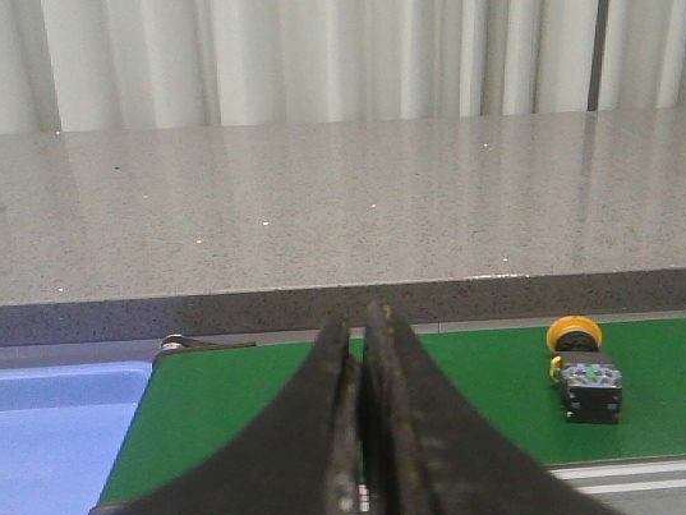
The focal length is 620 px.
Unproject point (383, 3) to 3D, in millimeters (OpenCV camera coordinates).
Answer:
(72, -451, 1087)

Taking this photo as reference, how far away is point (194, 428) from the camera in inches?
16.82

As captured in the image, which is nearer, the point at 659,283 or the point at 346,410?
the point at 346,410

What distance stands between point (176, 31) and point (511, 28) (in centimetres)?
59.7

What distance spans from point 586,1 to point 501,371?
2.876 ft

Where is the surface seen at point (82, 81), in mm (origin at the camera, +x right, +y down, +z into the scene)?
(-454, -308, 1103)

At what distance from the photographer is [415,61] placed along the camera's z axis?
1108 millimetres

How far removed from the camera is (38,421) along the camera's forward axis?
0.56 m

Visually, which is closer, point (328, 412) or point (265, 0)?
point (328, 412)

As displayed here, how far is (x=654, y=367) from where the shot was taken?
45.6 centimetres

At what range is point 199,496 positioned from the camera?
64 millimetres

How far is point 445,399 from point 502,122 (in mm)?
1086

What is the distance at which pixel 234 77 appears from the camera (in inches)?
43.89

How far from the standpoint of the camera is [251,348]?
0.51 meters

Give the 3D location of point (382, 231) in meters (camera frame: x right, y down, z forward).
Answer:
(0.041, -0.027, 0.651)

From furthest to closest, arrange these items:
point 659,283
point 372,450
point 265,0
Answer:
point 265,0 > point 659,283 > point 372,450

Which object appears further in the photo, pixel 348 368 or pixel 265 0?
pixel 265 0

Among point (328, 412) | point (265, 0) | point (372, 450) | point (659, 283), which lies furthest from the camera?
point (265, 0)

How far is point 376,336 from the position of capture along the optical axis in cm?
11.2

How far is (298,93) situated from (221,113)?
0.15m

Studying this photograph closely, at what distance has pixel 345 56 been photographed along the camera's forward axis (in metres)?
1.11

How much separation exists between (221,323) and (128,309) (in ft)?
0.26

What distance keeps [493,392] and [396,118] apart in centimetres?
80.2
